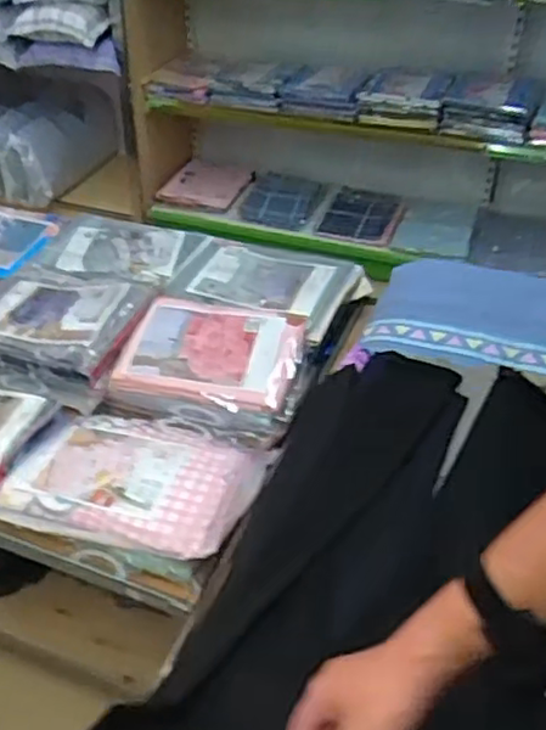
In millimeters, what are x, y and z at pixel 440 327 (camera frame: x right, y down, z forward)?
(324, -72, 1530)

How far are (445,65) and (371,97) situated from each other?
1.232 ft

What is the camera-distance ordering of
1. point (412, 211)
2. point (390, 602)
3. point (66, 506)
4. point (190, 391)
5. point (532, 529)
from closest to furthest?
point (532, 529) → point (390, 602) → point (66, 506) → point (190, 391) → point (412, 211)

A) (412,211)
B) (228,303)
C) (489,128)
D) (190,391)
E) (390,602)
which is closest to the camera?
(390,602)

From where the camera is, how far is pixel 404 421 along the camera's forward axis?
1.16m

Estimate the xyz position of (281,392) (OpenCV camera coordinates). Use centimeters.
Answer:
(1.4, 4.9, 138.5)

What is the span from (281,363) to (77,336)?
0.40 metres

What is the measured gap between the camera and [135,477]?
1.27 m

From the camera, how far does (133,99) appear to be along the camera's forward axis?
8.467 feet

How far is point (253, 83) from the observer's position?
2.54 metres

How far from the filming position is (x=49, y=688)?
162.8cm

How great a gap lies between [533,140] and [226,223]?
1020 mm

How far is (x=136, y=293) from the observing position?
5.167 feet

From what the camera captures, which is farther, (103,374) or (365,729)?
(103,374)

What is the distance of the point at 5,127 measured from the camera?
2683mm

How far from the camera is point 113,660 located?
1456 mm

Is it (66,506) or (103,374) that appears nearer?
(66,506)

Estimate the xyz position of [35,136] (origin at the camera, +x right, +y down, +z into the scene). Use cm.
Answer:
(-85.9, -82.6, 272.9)

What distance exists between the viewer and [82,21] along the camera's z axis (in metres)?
2.29

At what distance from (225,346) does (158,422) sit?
0.19 m

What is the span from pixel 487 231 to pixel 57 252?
5.237 ft

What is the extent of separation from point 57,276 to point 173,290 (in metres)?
0.26

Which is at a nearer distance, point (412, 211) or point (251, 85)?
point (251, 85)
